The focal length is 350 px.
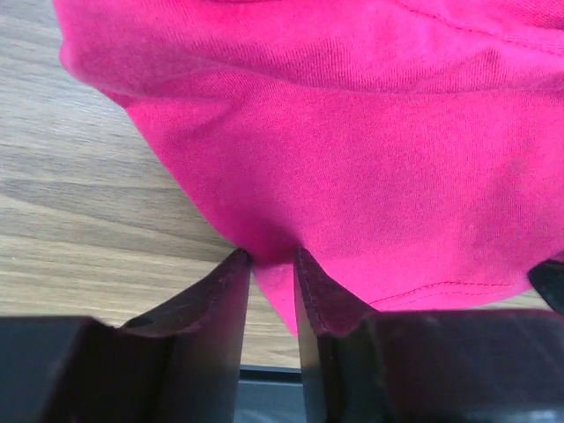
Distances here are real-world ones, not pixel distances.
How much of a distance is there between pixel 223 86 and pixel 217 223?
54 mm

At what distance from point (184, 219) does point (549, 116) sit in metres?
0.136

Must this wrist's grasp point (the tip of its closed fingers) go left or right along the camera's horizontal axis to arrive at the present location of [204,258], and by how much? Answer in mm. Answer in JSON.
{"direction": "left", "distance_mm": 29}

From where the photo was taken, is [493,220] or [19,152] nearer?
[19,152]

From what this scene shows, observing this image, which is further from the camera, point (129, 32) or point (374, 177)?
point (374, 177)

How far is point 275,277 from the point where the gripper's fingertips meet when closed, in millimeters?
14

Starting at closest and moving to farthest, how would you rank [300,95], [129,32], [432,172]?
[129,32] < [300,95] < [432,172]

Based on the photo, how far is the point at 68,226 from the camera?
132 mm

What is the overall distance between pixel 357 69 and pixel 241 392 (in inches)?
8.53

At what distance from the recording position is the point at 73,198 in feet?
0.409

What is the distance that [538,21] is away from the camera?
3.80 inches

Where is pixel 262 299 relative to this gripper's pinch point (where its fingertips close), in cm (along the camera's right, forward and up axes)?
(-0.5, 2.1, -2.5)

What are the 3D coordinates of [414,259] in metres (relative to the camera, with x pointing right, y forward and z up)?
(0.059, 0.156, -0.020)

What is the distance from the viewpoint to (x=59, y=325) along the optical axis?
0.034m

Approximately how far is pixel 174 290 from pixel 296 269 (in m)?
0.067

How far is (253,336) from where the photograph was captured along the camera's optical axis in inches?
7.48

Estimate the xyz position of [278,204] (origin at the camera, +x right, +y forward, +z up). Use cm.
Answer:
(-0.2, 13.1, 0.4)

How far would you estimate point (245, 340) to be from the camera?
0.192 metres

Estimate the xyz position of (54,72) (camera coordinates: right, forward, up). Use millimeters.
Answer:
(-66, 98, 41)

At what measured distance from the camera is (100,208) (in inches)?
5.06

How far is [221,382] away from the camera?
89 millimetres

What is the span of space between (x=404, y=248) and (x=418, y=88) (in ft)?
0.240

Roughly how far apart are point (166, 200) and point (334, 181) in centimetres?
6.3

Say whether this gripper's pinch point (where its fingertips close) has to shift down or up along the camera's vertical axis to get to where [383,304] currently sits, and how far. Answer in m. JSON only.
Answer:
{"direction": "down", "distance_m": 0.028}

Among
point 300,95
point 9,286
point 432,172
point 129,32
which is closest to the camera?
point 129,32

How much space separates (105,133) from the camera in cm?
11.1
